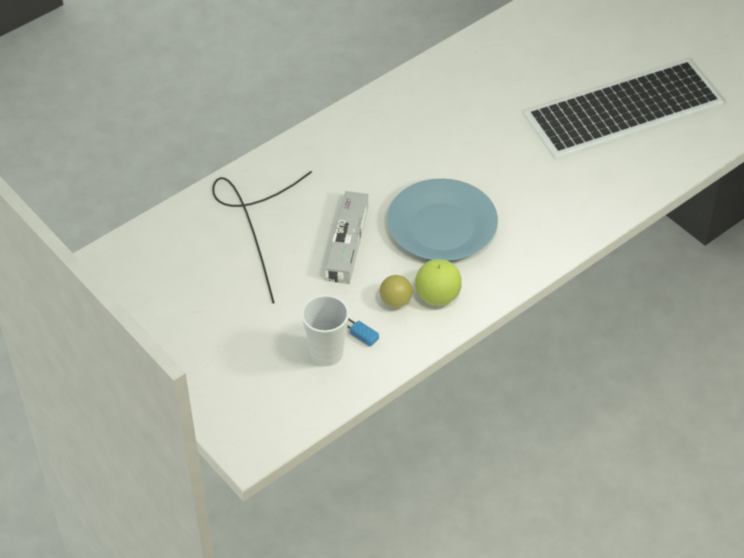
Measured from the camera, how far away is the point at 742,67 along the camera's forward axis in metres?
3.209

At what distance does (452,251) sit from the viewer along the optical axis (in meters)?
2.902

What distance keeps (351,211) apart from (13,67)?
6.238 ft

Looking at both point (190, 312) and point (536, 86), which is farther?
point (536, 86)

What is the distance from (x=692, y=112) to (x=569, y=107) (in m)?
0.231

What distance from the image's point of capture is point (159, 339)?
9.149 feet

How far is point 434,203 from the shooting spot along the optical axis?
2978 mm

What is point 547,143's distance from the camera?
120.52 inches

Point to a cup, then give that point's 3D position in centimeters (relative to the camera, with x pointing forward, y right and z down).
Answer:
(325, 328), at (276.0, -7.7, 8.3)

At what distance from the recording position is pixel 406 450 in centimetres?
369.7

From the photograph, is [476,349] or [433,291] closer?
[433,291]

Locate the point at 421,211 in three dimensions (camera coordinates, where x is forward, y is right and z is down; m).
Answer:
(2.966, 0.089, -0.120)

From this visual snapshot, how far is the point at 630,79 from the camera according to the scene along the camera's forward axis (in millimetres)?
3169

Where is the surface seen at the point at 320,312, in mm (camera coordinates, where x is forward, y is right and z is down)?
(2732, -86, 56)

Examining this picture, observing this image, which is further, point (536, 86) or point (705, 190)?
point (705, 190)

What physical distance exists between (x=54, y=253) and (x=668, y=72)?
133.6 centimetres

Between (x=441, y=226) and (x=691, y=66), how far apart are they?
633mm

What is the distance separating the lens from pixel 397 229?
115.00 inches
